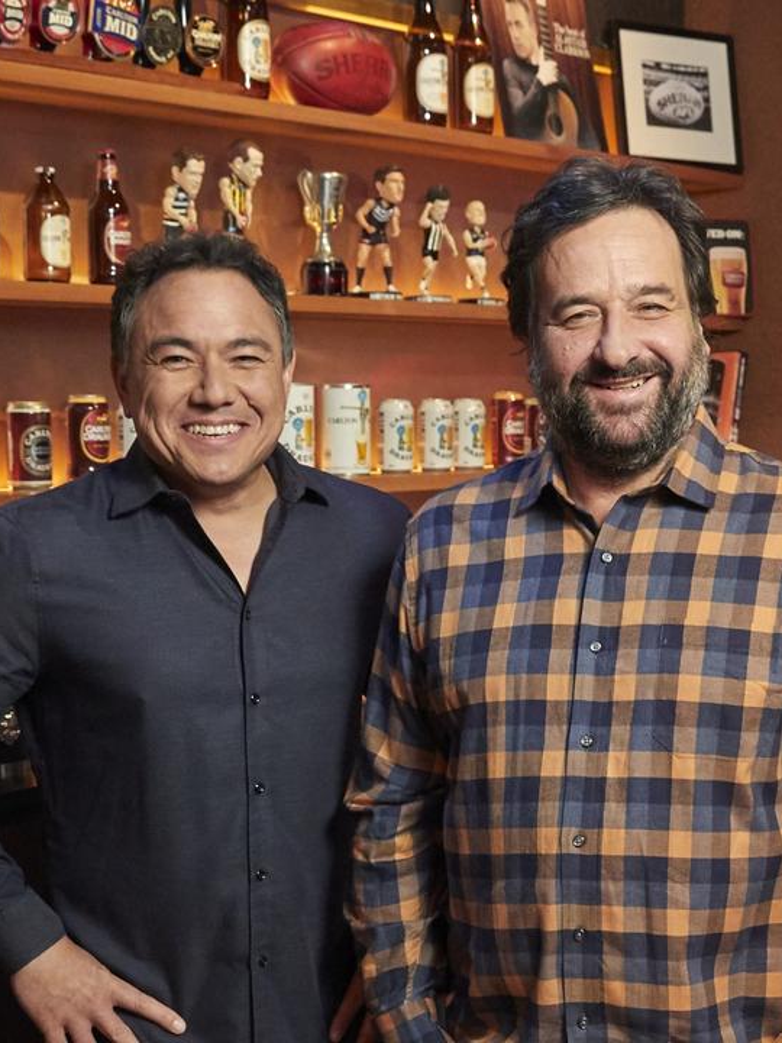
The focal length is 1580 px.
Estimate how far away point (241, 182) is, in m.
3.516
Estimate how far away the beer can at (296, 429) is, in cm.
357.6
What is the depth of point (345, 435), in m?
3.641
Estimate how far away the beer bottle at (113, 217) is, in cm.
329.9
